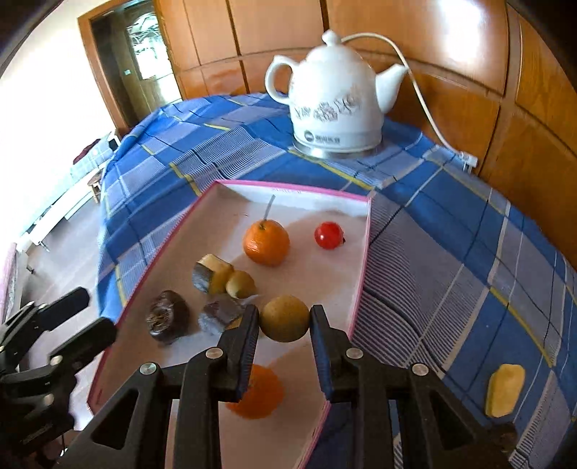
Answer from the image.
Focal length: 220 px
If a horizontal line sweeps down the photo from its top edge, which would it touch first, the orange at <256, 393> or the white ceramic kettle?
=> the white ceramic kettle
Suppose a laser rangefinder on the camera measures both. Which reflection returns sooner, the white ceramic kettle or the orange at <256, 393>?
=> the orange
